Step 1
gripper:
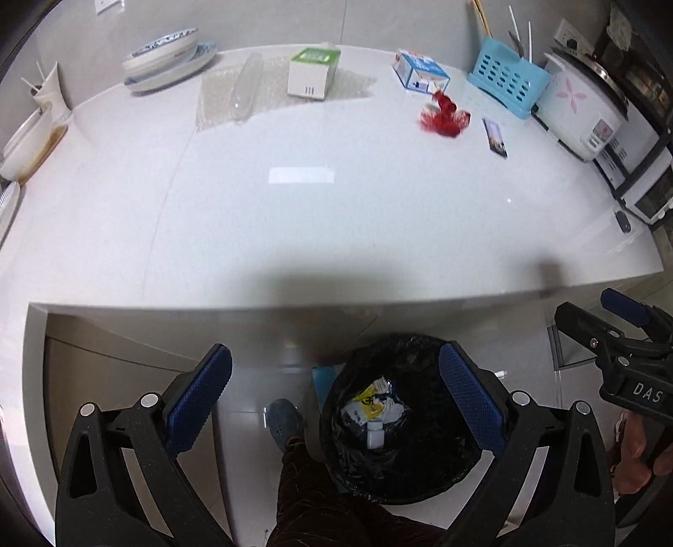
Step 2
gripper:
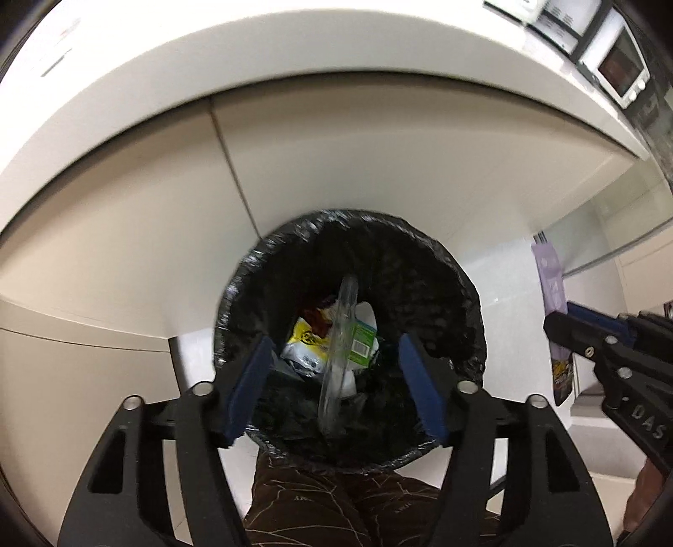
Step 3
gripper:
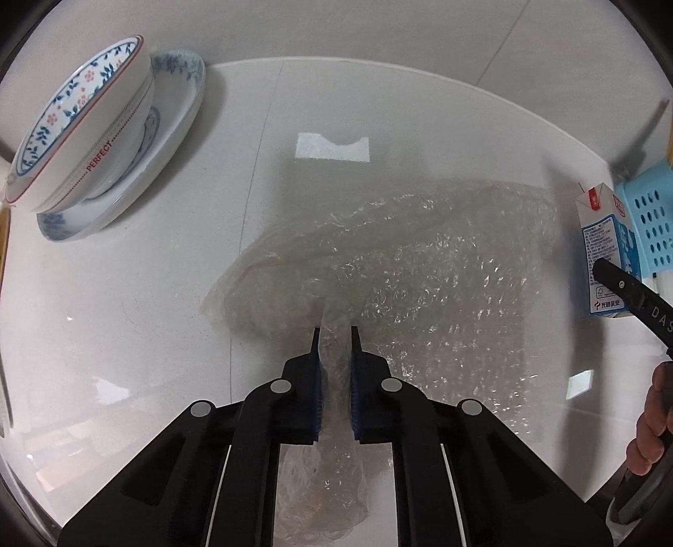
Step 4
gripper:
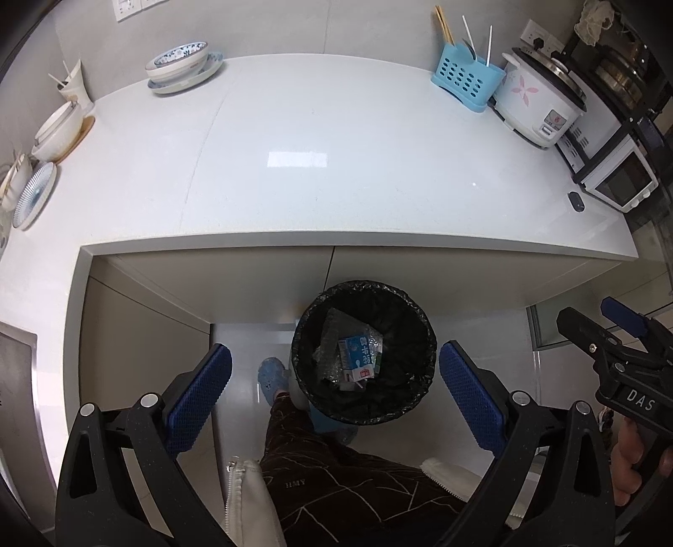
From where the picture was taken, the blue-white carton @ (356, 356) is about 60cm away.
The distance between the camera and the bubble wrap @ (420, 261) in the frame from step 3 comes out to 15cm.
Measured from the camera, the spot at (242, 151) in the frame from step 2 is 16cm away.
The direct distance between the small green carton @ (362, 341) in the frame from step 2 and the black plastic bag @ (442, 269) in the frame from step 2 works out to 20cm.
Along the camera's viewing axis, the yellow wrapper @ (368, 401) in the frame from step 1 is 54cm out.
